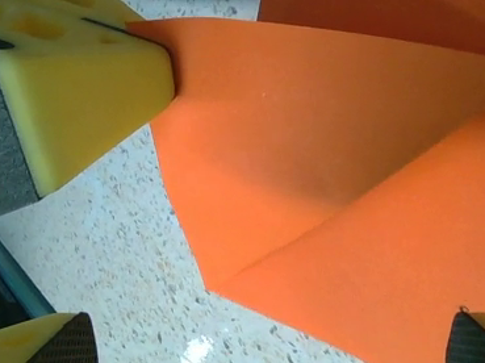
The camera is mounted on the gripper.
fingertip-to-sheet near column 433, row 196 displacement: Right: 4.1 cm, up: 0.4 cm, forward: 4.3 cm
